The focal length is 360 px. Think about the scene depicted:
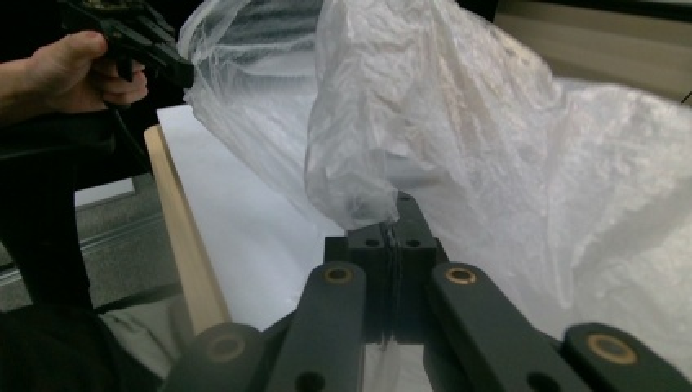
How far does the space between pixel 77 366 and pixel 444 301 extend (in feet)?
1.12

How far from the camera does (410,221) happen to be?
9.1 cm

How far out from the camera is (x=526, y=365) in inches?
1.93

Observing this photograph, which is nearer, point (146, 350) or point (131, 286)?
point (146, 350)

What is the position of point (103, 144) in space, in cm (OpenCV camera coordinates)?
(-28.5, -6.0, 41.5)

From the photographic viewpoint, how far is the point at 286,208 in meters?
0.36

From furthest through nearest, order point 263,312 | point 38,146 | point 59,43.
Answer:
1. point 38,146
2. point 59,43
3. point 263,312

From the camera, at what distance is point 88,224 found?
140.1 cm

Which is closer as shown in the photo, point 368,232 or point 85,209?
point 368,232

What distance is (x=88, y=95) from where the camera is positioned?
373 mm

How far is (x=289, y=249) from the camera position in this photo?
314 millimetres

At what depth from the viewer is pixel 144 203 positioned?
1.49 meters

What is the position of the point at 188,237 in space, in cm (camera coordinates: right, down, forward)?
(-15.1, 4.0, 34.0)

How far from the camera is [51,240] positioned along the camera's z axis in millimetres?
446

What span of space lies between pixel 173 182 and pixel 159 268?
94.7 cm

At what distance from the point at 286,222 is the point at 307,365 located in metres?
0.30

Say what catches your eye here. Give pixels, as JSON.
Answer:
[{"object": "bag", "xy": [425, 106]}]

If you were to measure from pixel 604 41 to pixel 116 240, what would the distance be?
2012 millimetres
